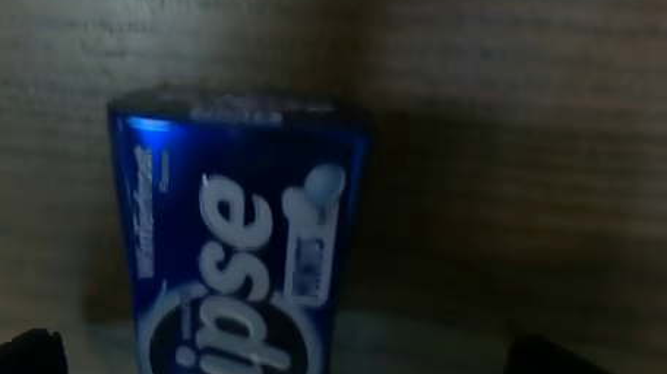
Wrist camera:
How far must the fingertips go to be at the flat blue rectangular candy pack? Reply in plain English.
The gap from the gripper tips to the flat blue rectangular candy pack is around 3.6 centimetres.

